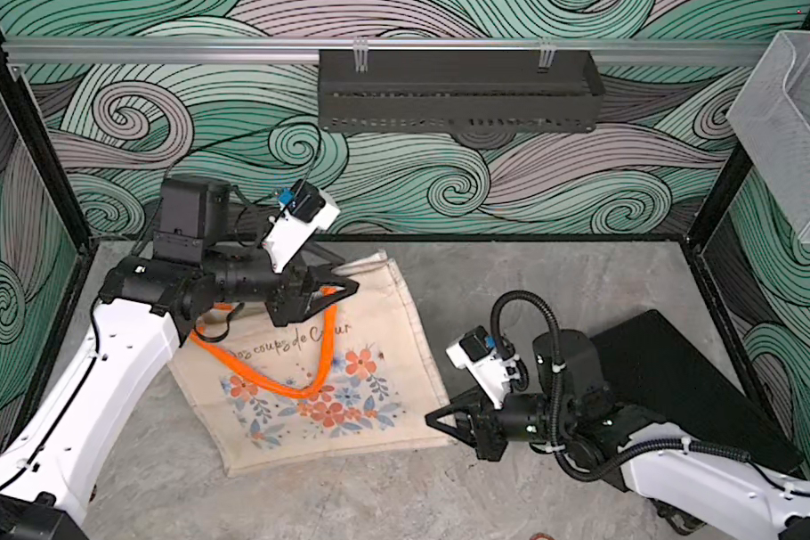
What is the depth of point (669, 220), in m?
1.268
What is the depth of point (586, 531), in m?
0.879
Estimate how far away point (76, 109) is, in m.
1.069
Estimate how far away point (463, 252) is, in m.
1.214
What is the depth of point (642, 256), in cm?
121.6
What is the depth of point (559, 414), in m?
0.683
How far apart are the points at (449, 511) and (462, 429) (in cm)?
16.5
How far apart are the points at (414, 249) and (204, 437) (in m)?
0.522
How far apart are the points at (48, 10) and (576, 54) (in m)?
0.774
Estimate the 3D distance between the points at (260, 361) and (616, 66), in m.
0.717
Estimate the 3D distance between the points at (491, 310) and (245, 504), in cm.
45.7
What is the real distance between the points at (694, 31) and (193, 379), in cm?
88.8
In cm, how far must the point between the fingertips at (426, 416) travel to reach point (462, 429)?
5.0
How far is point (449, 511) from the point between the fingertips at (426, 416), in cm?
16.7
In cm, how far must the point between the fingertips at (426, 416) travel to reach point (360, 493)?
17.8
